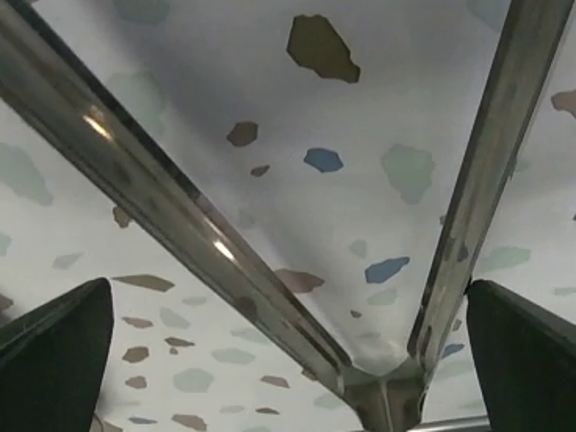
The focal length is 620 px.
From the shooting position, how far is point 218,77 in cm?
13.1

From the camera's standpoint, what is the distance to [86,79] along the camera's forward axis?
0.127m

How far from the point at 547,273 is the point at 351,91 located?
0.306ft

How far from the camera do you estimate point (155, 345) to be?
0.714 feet

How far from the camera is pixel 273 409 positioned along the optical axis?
0.259 m

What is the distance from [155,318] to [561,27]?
0.148 metres

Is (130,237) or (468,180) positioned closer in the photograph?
(468,180)

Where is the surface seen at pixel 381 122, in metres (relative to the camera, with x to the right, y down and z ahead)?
(0.021, -0.021, 0.141)

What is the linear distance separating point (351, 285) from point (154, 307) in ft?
0.210

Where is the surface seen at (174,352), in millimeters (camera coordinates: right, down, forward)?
(-41, 50, 223)

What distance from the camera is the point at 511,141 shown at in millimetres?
136

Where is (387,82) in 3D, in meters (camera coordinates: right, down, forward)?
(0.021, -0.029, 0.132)

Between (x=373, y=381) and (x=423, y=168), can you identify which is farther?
(x=373, y=381)

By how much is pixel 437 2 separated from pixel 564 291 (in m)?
0.115

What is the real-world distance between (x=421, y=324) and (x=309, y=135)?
85mm

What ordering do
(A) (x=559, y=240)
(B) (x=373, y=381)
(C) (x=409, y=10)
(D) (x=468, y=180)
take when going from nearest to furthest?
1. (C) (x=409, y=10)
2. (D) (x=468, y=180)
3. (A) (x=559, y=240)
4. (B) (x=373, y=381)

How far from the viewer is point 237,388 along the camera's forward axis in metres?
0.245

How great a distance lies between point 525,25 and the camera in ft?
0.386

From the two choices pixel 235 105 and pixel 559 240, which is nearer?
pixel 235 105

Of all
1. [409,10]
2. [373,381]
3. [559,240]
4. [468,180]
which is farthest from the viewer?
[373,381]

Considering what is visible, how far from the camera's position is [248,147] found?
14.7cm

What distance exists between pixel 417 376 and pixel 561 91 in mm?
122

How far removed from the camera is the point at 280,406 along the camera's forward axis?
256 mm
